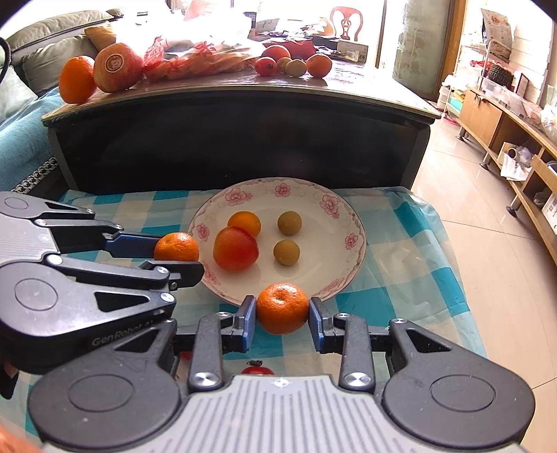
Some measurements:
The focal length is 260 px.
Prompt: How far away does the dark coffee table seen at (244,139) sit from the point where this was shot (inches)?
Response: Along the camera's viewing axis, the dark coffee table seen at (244,139) is 11.5 in out.

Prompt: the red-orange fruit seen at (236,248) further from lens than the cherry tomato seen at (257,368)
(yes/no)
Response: yes

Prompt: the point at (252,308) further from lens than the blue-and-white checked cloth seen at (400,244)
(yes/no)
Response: no

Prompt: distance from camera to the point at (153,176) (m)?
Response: The point at (153,176) lies at roughly 0.326 m from the camera.

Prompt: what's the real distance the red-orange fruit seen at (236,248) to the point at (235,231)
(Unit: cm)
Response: From the red-orange fruit seen at (236,248) to the point at (235,231) it is 1.5 cm.

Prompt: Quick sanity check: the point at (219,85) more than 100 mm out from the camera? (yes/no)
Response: yes

